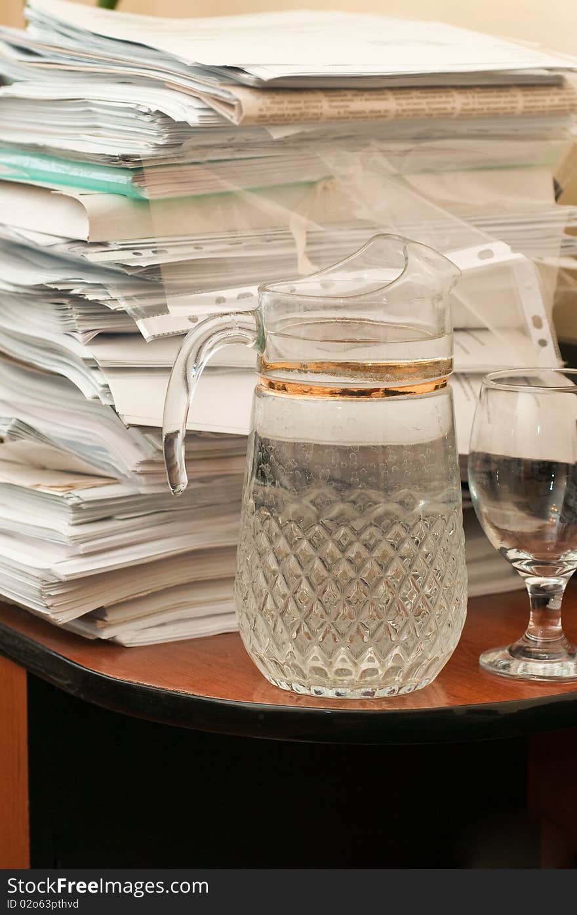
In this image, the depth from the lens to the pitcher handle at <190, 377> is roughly 0.884 metres.
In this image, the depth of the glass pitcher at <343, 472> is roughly 0.863 metres.
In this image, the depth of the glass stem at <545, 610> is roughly 0.943 metres.
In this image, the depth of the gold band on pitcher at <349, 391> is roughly 0.858 metres.
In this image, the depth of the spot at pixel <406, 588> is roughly 0.875 metres.
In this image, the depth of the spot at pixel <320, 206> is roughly 1.029 metres.
